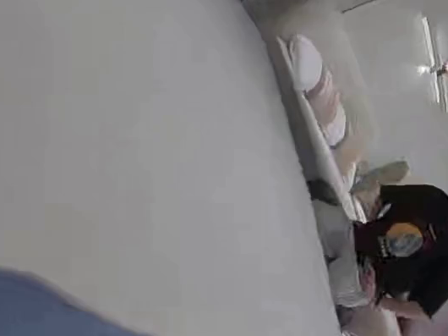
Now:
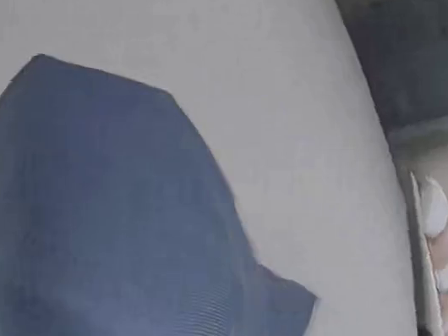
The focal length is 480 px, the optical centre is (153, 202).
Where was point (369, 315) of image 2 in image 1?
[202, 105]
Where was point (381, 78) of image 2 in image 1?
out of view
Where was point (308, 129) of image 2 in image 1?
out of view
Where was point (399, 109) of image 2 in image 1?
out of view
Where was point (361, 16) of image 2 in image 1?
out of view
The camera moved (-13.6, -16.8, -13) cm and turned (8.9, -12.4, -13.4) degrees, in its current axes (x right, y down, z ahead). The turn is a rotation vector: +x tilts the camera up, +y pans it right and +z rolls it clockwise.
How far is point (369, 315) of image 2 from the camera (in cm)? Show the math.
Match in image 1: (202, 105)
Lens distortion: too large to triangulate
Estimated depth: about 66.4 cm
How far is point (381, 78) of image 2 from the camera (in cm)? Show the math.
Match in image 1: out of view, so can't triangulate
Estimated depth: about 289.3 cm
